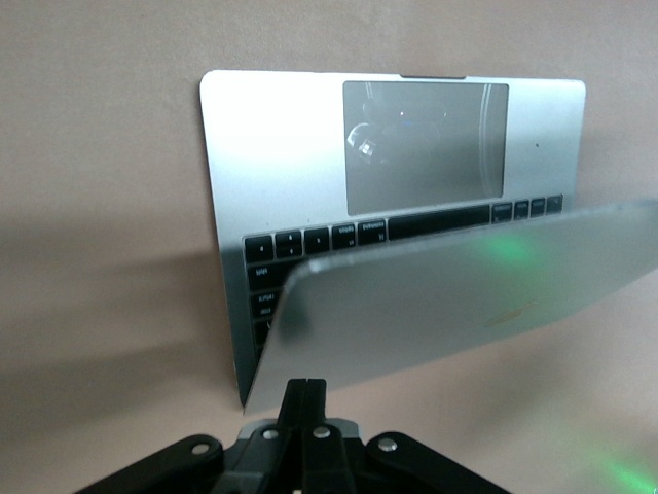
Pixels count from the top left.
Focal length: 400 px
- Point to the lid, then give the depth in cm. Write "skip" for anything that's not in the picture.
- [463, 298], 26 cm
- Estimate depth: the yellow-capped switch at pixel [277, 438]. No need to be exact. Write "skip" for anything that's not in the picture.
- skip
